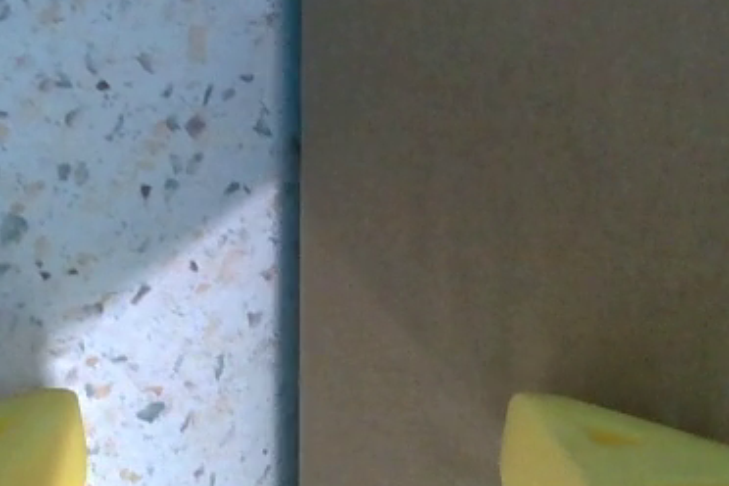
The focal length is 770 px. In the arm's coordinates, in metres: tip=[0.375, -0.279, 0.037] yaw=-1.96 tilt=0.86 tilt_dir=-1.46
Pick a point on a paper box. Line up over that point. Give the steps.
Paper box: at (596, 73)
Spot straight below the gripper: (179, 377)
Gap right in the image ≈ 0.023 m
Gap up in the image ≈ 0.043 m
Image right, in the arm's axes = (cos(yaw), sin(yaw)) = (cos(-1.96), sin(-1.96)) = (-0.379, -0.925)
Image up, in the arm's axes = (-sin(yaw), cos(yaw)) = (0.925, -0.379)
Move = gap right · image right + gap up · image up = 0.023 · (-0.379, -0.925) + 0.043 · (0.925, -0.379) = (0.031, -0.038) m
Goal = tip + move = (0.375, -0.279) + (0.031, -0.038) = (0.406, -0.317) m
Length of the move = √(0.031² + (-0.038)²) = 0.049 m
Lined up to begin with (within 0.02 m)? 0.049 ≥ 0.02, so no
